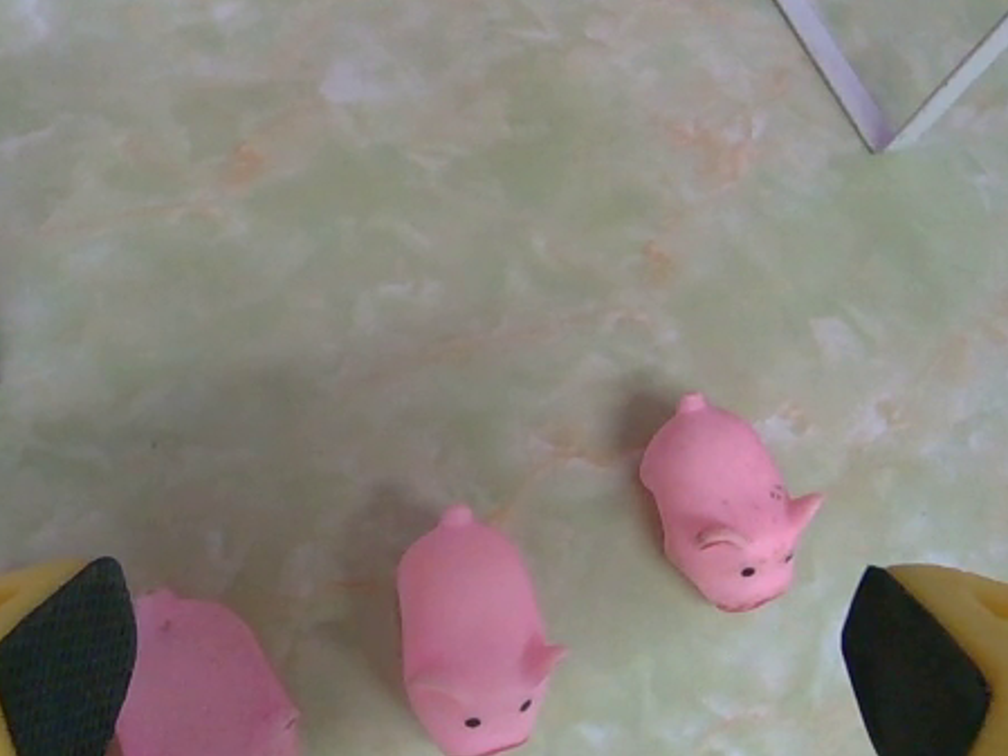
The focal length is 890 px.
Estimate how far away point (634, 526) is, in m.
0.220
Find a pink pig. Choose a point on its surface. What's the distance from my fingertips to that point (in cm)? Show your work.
Where the fingertips would meet: pixel (492, 551), depth ≈ 9.5 cm
Pink pig: pixel (479, 658), depth ≈ 17.5 cm
Forward = object depth − fingertip depth = 17.5 − 9.5 = 8.0 cm
Right of the fingertips ≈ -0.2 cm
Down from the fingertips ≈ 4.6 cm
Total distance = √(forward² + right² + down²) = √(8.0² + (-0.2)² + 4.6²) = 9.2 cm
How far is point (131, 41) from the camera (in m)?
0.264
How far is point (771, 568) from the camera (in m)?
0.198
